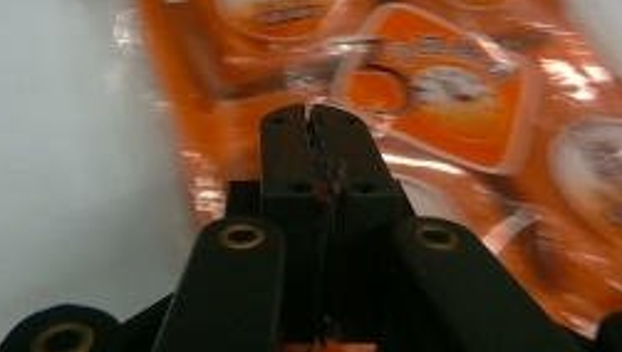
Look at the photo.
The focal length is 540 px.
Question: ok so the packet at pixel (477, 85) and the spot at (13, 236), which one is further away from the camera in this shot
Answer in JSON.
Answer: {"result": "packet at pixel (477, 85)"}

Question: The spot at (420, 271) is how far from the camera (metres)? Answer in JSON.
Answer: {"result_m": 0.067}

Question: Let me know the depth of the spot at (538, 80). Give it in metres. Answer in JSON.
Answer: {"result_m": 0.160}

